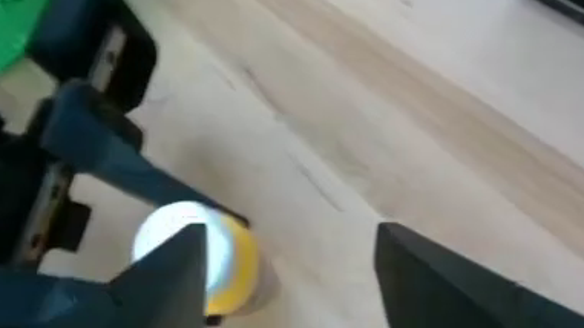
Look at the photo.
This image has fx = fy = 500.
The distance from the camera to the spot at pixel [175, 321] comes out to 7.4 cm.
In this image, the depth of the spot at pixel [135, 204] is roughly 25.4 cm.
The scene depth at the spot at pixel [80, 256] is 24.6 cm.
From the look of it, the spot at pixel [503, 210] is 22.3 cm from the camera.
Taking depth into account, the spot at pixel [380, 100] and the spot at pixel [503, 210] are 7.8 cm apart.
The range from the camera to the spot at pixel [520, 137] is 23.6 cm.
